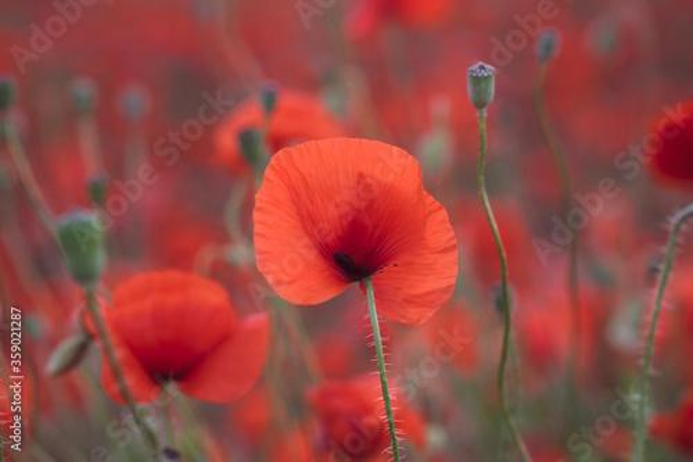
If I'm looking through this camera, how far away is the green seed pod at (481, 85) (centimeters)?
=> approx. 40.0 cm
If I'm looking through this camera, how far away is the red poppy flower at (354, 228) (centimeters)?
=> approx. 38.2 cm
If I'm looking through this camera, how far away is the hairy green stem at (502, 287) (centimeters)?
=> approx. 40.7 cm
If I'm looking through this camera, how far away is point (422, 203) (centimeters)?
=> approx. 37.5 cm
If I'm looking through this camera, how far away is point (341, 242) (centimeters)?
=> approx. 38.3 cm
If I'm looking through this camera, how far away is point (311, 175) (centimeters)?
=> approx. 37.6 cm
